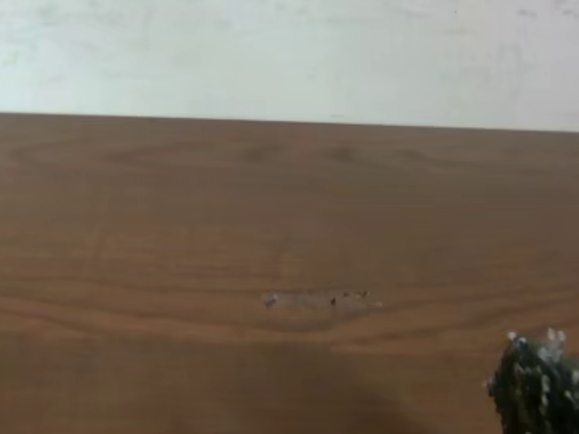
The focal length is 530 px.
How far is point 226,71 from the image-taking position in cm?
56.5

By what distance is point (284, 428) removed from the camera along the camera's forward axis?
10.93 inches

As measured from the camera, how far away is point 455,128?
24.65 inches

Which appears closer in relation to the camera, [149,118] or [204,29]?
[204,29]

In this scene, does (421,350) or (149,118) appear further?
(149,118)

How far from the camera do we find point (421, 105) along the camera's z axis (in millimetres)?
606

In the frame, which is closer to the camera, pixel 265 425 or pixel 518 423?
pixel 518 423

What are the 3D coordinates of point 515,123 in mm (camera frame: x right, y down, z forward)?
(252, -106, 625)

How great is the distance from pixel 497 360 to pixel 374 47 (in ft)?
1.166

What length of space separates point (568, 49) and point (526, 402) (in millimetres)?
589

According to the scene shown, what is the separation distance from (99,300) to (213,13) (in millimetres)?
331

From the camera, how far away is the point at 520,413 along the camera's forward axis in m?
0.094

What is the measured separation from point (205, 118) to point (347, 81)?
0.163 meters

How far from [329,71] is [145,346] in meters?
0.378

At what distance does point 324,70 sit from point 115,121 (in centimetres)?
24.4

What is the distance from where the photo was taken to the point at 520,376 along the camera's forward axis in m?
0.093

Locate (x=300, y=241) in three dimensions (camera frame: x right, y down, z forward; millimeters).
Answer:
(8, 19, 420)

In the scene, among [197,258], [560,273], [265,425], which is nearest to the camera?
[265,425]

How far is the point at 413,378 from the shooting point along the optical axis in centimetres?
31.6

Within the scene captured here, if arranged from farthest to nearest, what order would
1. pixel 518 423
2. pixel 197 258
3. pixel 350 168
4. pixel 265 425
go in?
pixel 350 168 → pixel 197 258 → pixel 265 425 → pixel 518 423

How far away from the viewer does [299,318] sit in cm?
34.7

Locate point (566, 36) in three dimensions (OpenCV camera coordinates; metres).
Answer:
(0.284, -0.187, 0.575)

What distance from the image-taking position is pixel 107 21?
527mm
